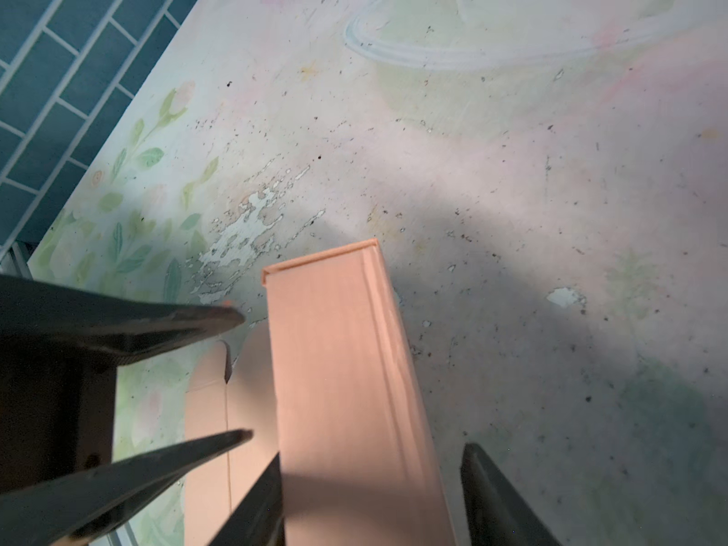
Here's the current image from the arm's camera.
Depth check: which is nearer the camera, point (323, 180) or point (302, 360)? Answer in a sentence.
It's point (302, 360).
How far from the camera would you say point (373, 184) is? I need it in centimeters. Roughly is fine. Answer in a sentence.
I'd estimate 23 centimetres.
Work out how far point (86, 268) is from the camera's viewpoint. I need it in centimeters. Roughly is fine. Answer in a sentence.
It's roughly 38 centimetres from the lens.
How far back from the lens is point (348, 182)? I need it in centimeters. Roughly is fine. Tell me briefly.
Around 25 centimetres.
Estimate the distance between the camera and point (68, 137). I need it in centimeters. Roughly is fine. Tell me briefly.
About 47 centimetres.
